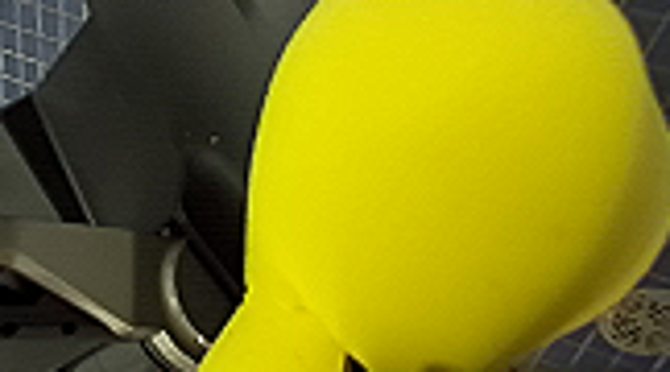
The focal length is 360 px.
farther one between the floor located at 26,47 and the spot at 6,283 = floor located at 26,47
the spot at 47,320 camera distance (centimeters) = 23.0
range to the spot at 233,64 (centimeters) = 29.7
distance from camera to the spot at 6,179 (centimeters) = 41.6
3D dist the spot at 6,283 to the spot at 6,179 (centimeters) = 27.5
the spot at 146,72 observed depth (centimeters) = 32.9
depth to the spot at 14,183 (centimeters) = 41.4
